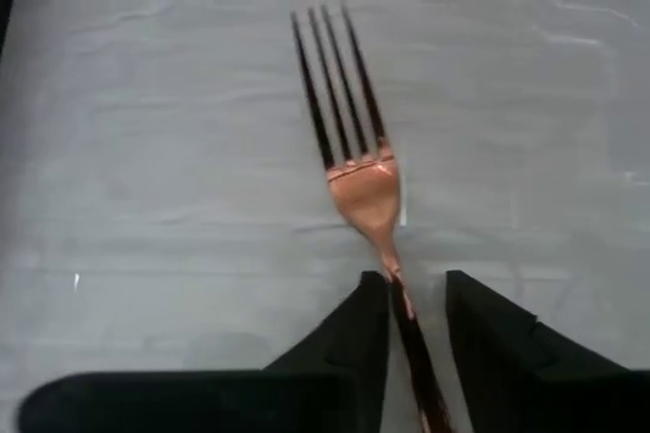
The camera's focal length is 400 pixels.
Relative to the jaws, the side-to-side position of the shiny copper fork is 15 mm left.
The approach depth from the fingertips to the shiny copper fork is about 13 mm.
